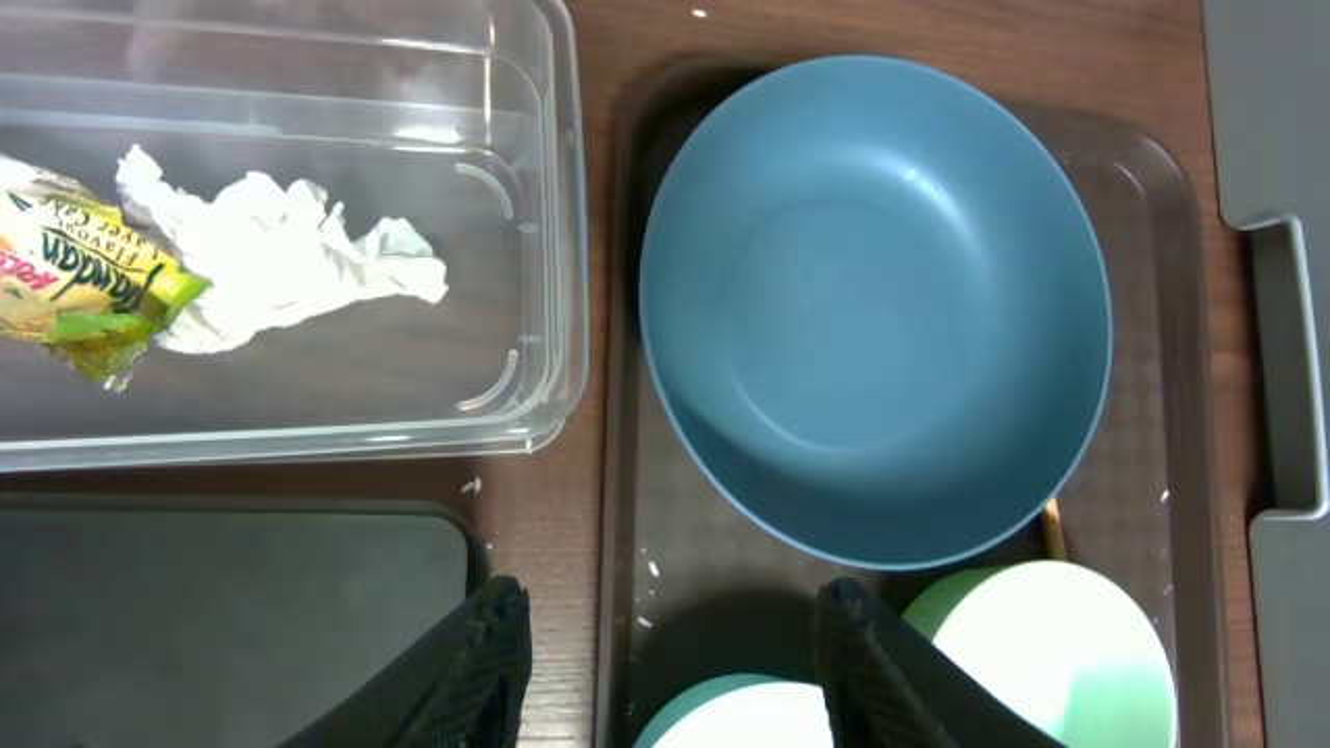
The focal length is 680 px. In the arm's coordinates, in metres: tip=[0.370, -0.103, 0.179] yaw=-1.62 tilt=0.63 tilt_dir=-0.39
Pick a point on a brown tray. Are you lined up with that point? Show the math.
Brown tray: pixel (709, 589)
Where the gripper would land if lowered straight down: (558, 515)
Offset right in the picture ~ 0.064 m
Offset up in the picture ~ -0.030 m
Picture right, in the arm's axes = (cos(yaw), sin(yaw)) = (cos(-1.62), sin(-1.62)) = (-0.049, -0.999)
Picture up, in the arm's axes = (-sin(yaw), cos(yaw)) = (0.999, -0.049)
Move = offset right * picture right + offset up * picture up = 0.064 * (-0.049, -0.999) + (-0.030) * (0.999, -0.049) = (-0.033, -0.062) m
Target = tip + move = (0.370, -0.103) + (-0.033, -0.062) = (0.337, -0.165) m
Distance to move = sqrt((-0.033)**2 + (-0.062)**2) = 0.070 m
Lined up (within 0.02 m)? 0.070 >= 0.02, so no
